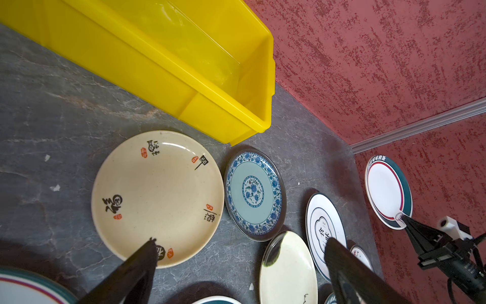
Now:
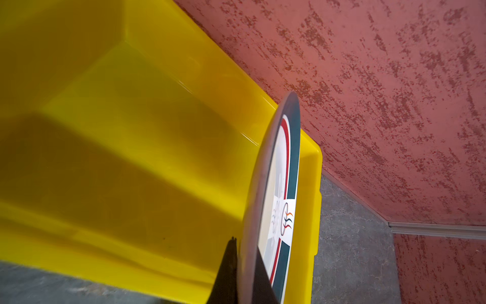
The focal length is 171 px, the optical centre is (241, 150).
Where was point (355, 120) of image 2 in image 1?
[297, 12]
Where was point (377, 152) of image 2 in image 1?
[322, 50]
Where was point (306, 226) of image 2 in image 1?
[264, 79]
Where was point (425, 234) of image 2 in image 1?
[377, 144]
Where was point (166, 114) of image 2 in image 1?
out of view
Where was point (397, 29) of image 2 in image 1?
out of view
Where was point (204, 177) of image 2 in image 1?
[168, 49]
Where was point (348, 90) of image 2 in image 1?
out of view
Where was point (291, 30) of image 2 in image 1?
out of view
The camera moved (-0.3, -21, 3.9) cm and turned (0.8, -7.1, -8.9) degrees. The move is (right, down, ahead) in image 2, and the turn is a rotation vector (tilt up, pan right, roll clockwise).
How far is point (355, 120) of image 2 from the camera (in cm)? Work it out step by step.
In image 1: (297, 12)
Lens distortion: small, but non-square pixels can throw off triangulation
Depth ~ 33.9 cm
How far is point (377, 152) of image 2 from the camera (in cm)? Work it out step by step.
In image 1: (322, 50)
Lens distortion: small, but non-square pixels can throw off triangulation
Depth ~ 39.5 cm
